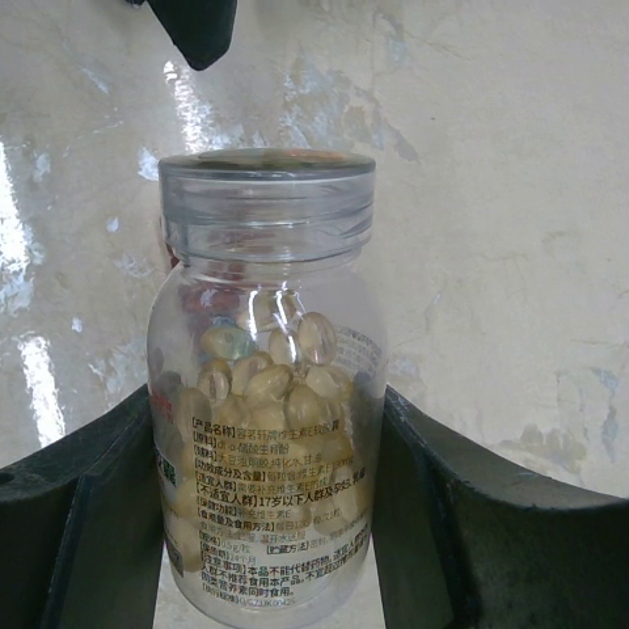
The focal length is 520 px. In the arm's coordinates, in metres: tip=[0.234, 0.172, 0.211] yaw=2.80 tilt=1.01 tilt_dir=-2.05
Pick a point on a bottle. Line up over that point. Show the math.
Bottle: at (267, 334)
Where the gripper would land: (268, 384)
Error right in the picture: about -0.013 m
Error up in the picture: about 0.008 m
Picture right, in the arm's axes = (cos(yaw), sin(yaw)) = (cos(2.80), sin(2.80)) = (-0.942, 0.335)
Picture up, in the arm's axes = (-sin(yaw), cos(yaw)) = (-0.335, -0.942)
Move = error right * picture right + error up * picture up = -0.013 * (-0.942, 0.335) + 0.008 * (-0.335, -0.942) = (0.010, -0.012) m
Goal = tip + move = (0.234, 0.172) + (0.010, -0.012) = (0.244, 0.160) m
Distance to move = sqrt(0.010^2 + (-0.012)^2) = 0.016 m
Lined up before the move (within 0.02 m)? 0.016 < 0.02, so yes
